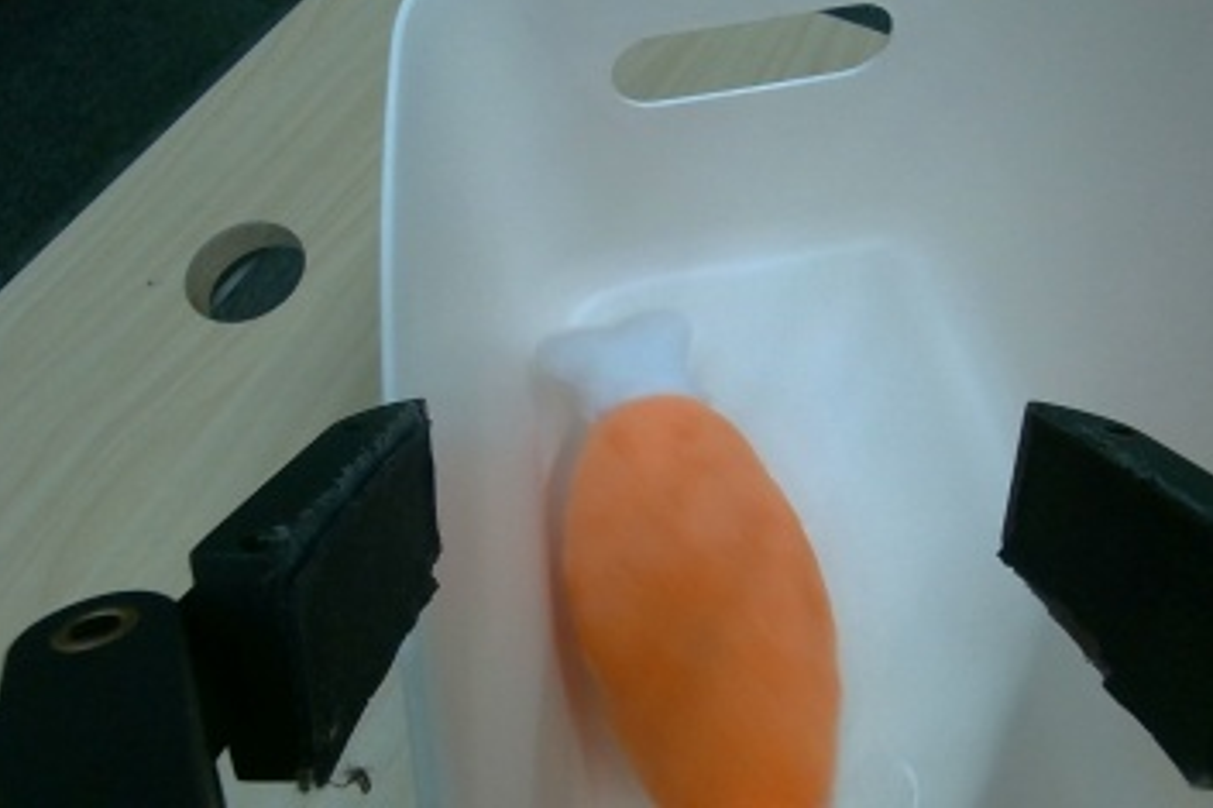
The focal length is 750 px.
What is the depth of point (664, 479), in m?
0.222
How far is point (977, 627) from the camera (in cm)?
24.1
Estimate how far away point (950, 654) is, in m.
0.238
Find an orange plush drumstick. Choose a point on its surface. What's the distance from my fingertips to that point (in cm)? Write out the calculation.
Where the fingertips would meet: at (720, 445), depth ≈ 11.4 cm
Orange plush drumstick: at (688, 565), depth ≈ 20.8 cm
Ahead = object depth − fingertip depth = 20.8 − 11.4 = 9.4 cm
Right of the fingertips ≈ -0.1 cm
Down from the fingertips ≈ 4.0 cm
Distance = √(ahead² + right² + down²) = √(9.4² + (-0.1)² + 4.0²) = 10.2 cm
